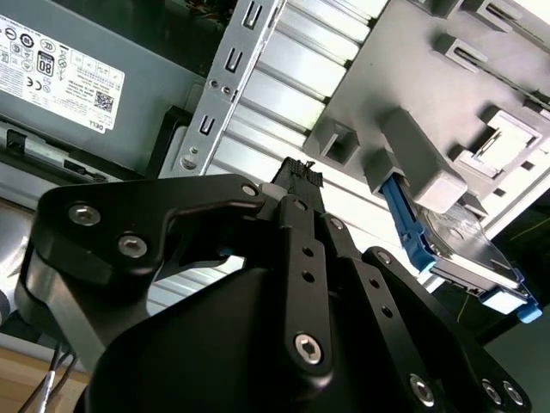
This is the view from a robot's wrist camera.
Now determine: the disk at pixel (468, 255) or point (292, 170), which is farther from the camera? disk at pixel (468, 255)
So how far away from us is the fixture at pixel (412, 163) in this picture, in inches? 10.4
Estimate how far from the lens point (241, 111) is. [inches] 14.0
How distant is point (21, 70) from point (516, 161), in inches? 17.1
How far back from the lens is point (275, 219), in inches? 4.6
